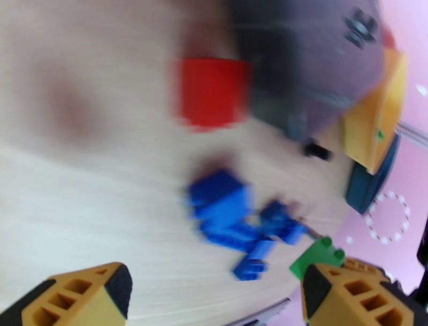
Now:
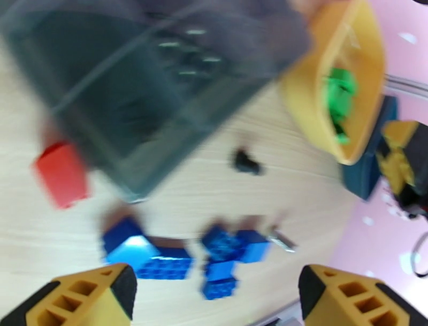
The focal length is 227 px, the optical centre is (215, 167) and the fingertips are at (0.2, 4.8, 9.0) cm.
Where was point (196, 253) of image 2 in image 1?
[252, 227]
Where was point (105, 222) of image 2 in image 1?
[199, 169]
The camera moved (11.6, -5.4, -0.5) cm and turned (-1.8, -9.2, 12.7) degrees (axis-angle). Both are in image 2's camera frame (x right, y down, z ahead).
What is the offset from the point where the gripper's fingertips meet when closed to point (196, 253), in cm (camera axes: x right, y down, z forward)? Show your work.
Same point in image 1: (252, 227)
Lens distortion: small
Corrected for the turn = (252, 227) rotated by (1.8, 9.2, -12.7) degrees = (302, 208)
Disparity in x = 302 - 196 = 106 px
Pixels from centre = 302 - 215 = 87 px
Depth = (focal length × move right - pixels from centre × move ahead) / disparity = (227 × 11.6 - 87 × (-0.5)) / 106 = (2633.2 - (-43.5)) / 106 = 2676.7 / 106 = 25.3 cm
Right of the camera ≈ -2.3 cm
Down from the camera ≈ 10.1 cm
Offset = (right, down, depth) - fingertips = (-2.3, 10.1, 25.3) - (0.2, 4.8, 9.0) = (-2.5, 5.3, 16.3) cm
Would the fingertips close on that exact spot? no
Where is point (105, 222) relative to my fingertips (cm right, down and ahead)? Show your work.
Same point in image 1: (199, 169)
Lens distortion: too large to triangulate
Depth by eye ≈ 18.1 cm
Right of the camera ≈ -10.0 cm
Down from the camera ≈ 5.0 cm
Offset = (right, down, depth) - fingertips = (-10.0, 5.0, 18.1) - (0.2, 4.8, 9.0) = (-10.2, 0.2, 9.1) cm
Would the fingertips close on that exact spot? no
